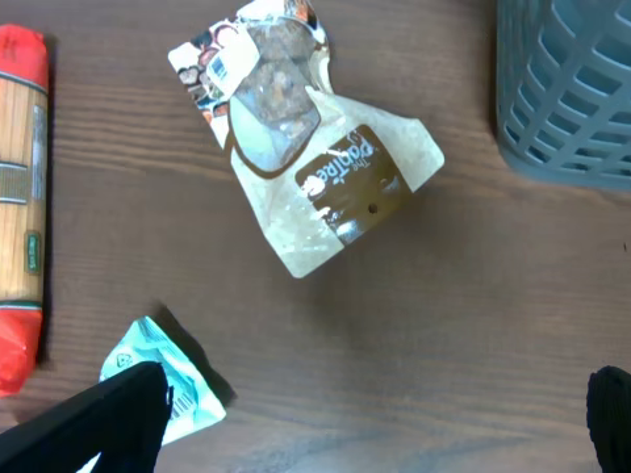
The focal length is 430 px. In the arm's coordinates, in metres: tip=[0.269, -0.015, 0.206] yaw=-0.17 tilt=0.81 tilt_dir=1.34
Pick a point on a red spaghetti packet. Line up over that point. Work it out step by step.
Red spaghetti packet: pixel (1, 53)
Where the gripper would land: (358, 390)
Gap right in the picture ≈ -0.284 m
Gap up in the picture ≈ 0.246 m
Picture right, in the arm's axes = (cos(yaw), sin(yaw)) = (cos(-0.17), sin(-0.17)) = (0.986, -0.169)
Picture up, in the arm's axes = (-sin(yaw), cos(yaw)) = (0.169, 0.986)
Move = gap right · picture right + gap up · picture up = -0.284 · (0.986, -0.169) + 0.246 · (0.169, 0.986) = (-0.238, 0.291) m
Goal = tip + move = (0.269, -0.015) + (-0.238, 0.291) = (0.031, 0.276) m
Distance to move = √((-0.238)² + 0.291²) = 0.376 m
Lined up before moving (within 0.02 m)? 0.376 ≥ 0.02, so no
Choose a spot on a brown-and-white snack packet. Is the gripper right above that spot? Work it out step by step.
Brown-and-white snack packet: pixel (334, 159)
Where the gripper would land: (358, 390)
Gap right in the picture ≈ -0.021 m
Gap up in the picture ≈ 0.160 m
Picture right, in the arm's axes = (cos(yaw), sin(yaw)) = (cos(-0.17), sin(-0.17)) = (0.986, -0.169)
Picture up, in the arm's axes = (-sin(yaw), cos(yaw)) = (0.169, 0.986)
Move = gap right · picture right + gap up · picture up = -0.021 · (0.986, -0.169) + 0.160 · (0.169, 0.986) = (0.006, 0.161) m
Goal = tip + move = (0.269, -0.015) + (0.006, 0.161) = (0.275, 0.146) m
Distance to move = √(0.006² + 0.161²) = 0.161 m
Lined up (within 0.02 m)? 0.161 ≥ 0.02, so no
